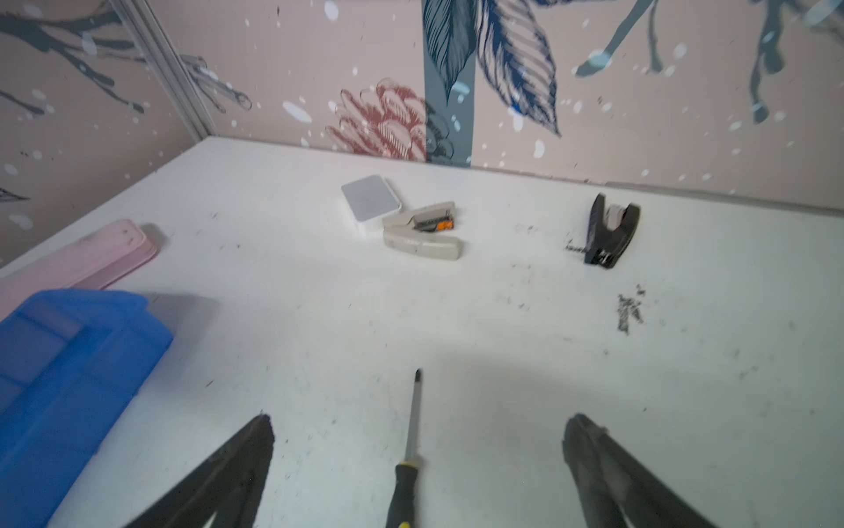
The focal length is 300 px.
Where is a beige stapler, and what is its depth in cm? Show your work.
Location: (411, 228)
Endpoints: (417, 209), (424, 255)
Size in pixels = sqrt((424 - 417)^2 + (255 - 209)^2) = 47 px
Real size ≈ 6.3 cm
Distance = focal length * real size / size in pixels = 300 * 6.3 / 47 = 40.2 cm
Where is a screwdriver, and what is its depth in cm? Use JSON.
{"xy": [402, 512], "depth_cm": 20.6}
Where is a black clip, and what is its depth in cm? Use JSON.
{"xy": [608, 240], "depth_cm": 34.2}
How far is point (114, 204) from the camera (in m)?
0.517
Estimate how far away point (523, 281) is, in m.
0.348
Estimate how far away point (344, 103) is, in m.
0.561
